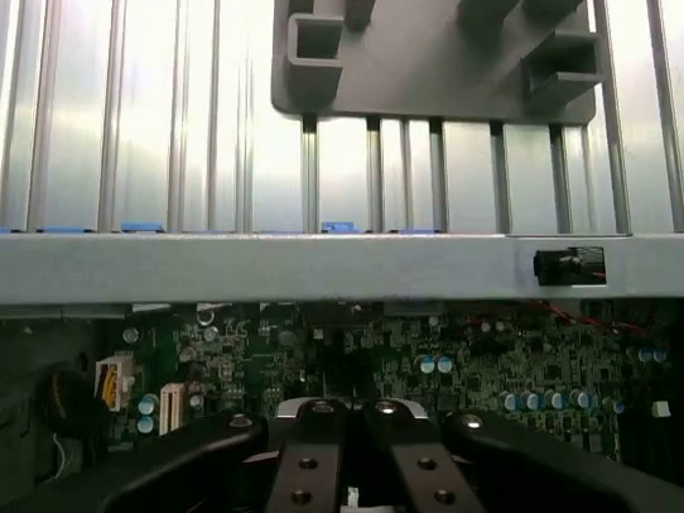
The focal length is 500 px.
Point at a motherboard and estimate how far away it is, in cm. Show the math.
Location: (563, 373)
Opposite edges: (96, 371), (665, 381)
Apparent size = √((665 − 96)² + (381 − 371)²) = 569 px
Real size ≈ 30.3 cm
Depth = focal length × real size / apparent size = 500 × 30.3 / 569 = 26.6 cm
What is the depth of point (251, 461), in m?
0.097
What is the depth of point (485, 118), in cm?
31.4
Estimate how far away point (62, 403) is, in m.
0.196
